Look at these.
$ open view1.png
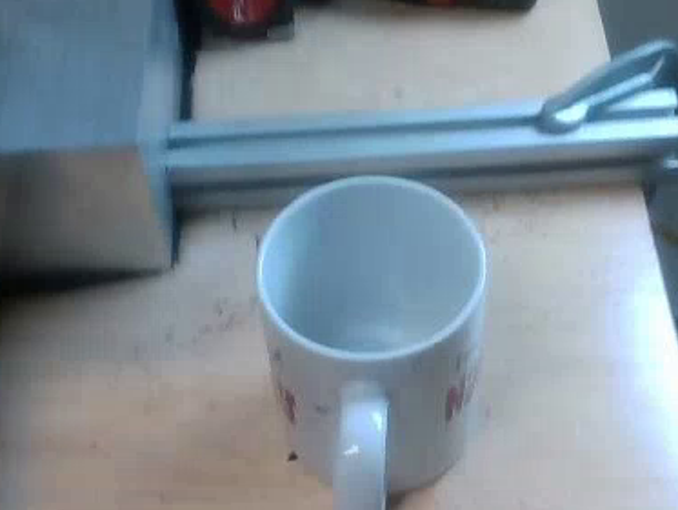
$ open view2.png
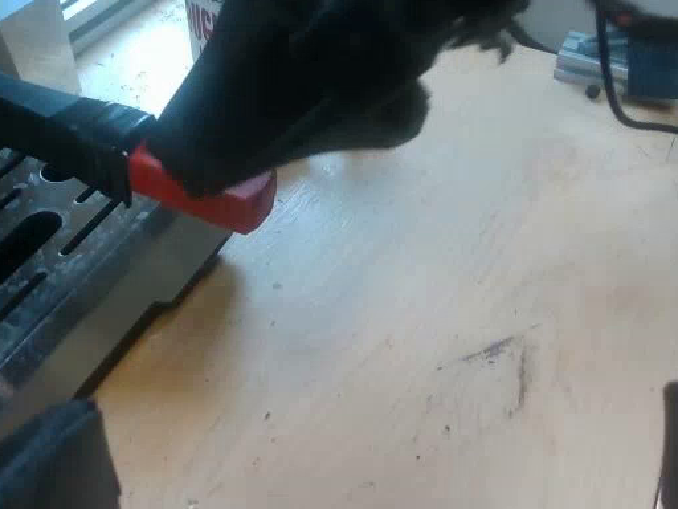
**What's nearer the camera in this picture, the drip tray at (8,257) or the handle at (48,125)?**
The handle.

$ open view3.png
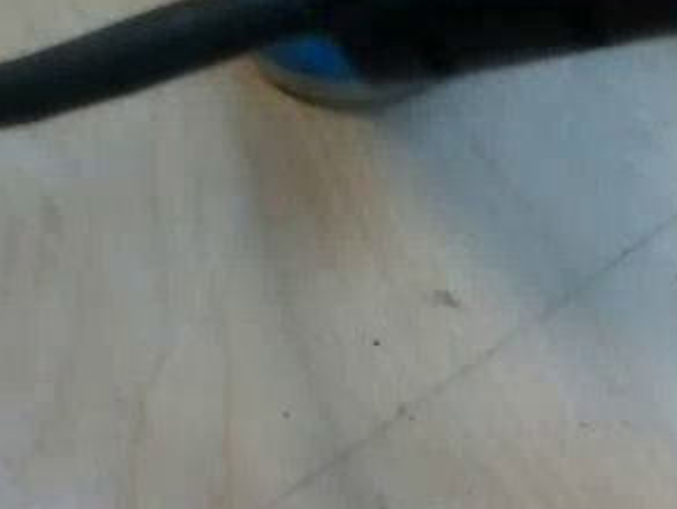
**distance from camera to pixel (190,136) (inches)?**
Approx. 10.6 in.

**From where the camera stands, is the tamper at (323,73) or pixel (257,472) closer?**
Pixel (257,472).

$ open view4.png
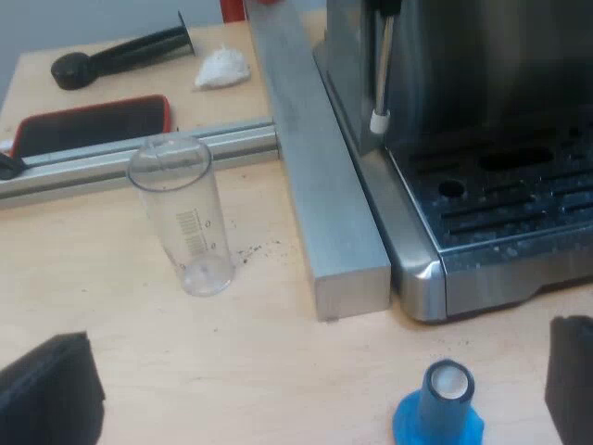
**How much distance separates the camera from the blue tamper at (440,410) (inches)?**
Approx. 11.1 in.

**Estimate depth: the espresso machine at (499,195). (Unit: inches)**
Approx. 15.2 in.

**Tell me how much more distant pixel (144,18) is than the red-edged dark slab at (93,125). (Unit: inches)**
Approx. 10.4 in.

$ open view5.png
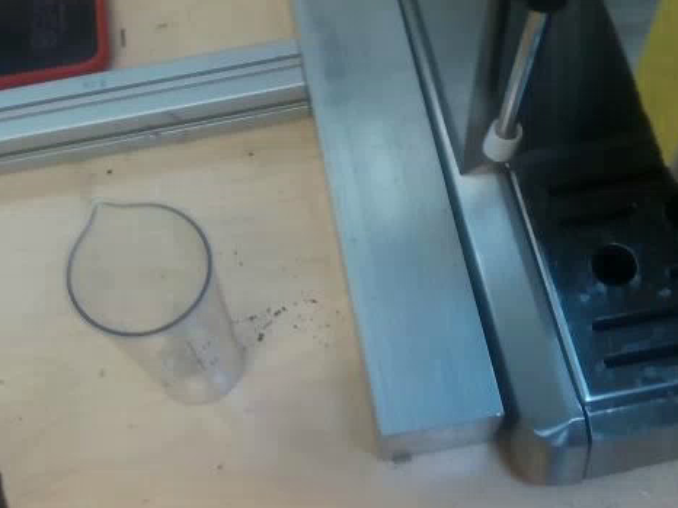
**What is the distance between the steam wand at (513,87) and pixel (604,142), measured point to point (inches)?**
Approx. 3.2 in.

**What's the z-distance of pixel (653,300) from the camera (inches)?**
Approx. 14.1 in.

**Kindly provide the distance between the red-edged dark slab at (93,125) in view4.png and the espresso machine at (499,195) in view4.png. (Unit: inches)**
Approx. 15.4 in.

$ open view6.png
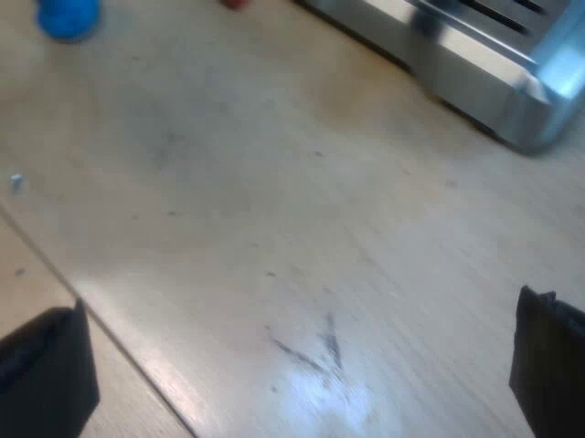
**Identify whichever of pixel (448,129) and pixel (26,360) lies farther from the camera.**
Pixel (448,129).

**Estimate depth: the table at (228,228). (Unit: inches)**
Approx. 14.2 in.

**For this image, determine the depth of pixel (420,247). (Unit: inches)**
Approx. 13.0 in.

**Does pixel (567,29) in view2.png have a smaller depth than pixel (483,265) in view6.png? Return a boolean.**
False

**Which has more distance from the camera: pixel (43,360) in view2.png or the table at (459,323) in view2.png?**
The table at (459,323) in view2.png.

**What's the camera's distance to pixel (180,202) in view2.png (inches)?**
Approx. 10.6 in.

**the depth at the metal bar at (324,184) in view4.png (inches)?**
Approx. 16.3 in.

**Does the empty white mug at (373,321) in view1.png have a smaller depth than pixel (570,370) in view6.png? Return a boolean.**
False

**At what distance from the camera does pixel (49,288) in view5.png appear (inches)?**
Approx. 17.3 in.

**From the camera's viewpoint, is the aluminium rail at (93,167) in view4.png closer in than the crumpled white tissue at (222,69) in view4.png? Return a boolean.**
True

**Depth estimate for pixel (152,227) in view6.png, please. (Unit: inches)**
Approx. 14.6 in.

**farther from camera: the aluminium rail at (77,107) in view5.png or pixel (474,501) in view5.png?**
The aluminium rail at (77,107) in view5.png.

